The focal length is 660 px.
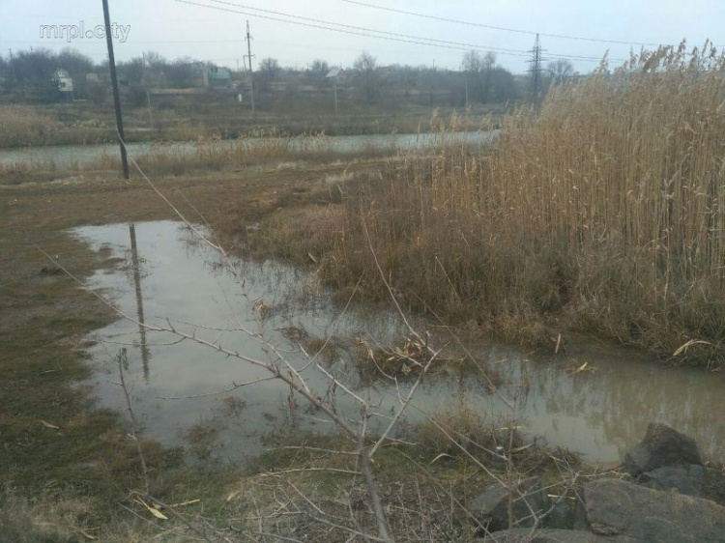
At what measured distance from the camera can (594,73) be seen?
6.91 m

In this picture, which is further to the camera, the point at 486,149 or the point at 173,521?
the point at 486,149

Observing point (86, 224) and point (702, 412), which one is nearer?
point (702, 412)

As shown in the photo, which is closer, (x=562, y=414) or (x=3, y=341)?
(x=562, y=414)

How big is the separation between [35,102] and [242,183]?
865 inches

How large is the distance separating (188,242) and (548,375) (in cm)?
627

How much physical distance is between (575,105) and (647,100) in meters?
0.88

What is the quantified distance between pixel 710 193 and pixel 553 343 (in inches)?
78.3

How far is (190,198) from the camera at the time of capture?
13.0 meters

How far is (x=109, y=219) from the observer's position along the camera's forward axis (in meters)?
11.6

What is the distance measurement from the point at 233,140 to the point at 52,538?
22.5m

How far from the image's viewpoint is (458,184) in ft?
24.7

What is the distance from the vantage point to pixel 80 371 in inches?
197

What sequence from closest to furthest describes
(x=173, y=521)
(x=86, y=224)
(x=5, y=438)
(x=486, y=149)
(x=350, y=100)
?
(x=173, y=521)
(x=5, y=438)
(x=486, y=149)
(x=86, y=224)
(x=350, y=100)

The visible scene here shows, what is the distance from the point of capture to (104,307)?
21.2 ft

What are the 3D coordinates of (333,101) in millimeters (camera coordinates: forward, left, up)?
(40781, 1754, 10438)

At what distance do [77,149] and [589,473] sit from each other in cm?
2660

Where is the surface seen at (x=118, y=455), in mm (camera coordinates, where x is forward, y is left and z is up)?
(3727, 1372, -1035)

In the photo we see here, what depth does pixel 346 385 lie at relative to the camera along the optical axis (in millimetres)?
4641

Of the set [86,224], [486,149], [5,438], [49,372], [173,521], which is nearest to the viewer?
[173,521]

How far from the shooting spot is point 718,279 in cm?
519

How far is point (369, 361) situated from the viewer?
4.90 metres

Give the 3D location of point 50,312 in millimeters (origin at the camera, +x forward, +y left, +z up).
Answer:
(6352, 2987, -394)
